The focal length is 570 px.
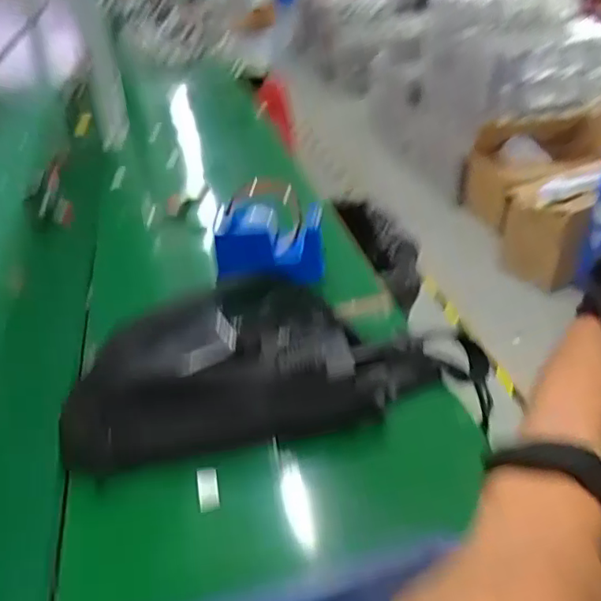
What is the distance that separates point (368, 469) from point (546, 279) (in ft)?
5.731

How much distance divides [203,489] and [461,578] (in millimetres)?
276

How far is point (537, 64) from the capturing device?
2.436 meters

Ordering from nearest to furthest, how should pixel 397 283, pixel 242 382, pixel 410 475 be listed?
pixel 242 382, pixel 410 475, pixel 397 283

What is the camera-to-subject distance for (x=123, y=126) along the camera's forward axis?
1.287 m

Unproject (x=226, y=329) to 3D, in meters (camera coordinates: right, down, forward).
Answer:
(-0.069, 0.027, 0.527)

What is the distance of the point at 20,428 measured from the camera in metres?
0.914

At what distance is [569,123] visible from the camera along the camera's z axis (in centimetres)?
256.4

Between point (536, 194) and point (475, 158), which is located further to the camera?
point (475, 158)

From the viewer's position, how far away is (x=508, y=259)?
2.003 m

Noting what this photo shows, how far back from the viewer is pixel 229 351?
0.524 m

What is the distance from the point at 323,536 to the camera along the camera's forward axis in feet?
1.734

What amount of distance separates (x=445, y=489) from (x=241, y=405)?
0.683 feet

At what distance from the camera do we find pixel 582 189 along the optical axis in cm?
196.6

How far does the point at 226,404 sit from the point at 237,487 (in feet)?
0.347

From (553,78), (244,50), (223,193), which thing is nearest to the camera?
(223,193)

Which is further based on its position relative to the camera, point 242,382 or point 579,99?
point 579,99

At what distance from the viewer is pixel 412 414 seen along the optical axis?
20.53 inches

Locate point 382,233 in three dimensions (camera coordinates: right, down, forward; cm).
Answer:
(17.2, -14.0, 119.2)

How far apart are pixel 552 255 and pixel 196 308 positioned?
1.763m

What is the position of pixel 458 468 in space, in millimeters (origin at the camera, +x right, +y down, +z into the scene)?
(145, 154, 525)

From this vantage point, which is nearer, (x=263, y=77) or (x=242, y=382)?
(x=242, y=382)

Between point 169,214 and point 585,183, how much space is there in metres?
1.692
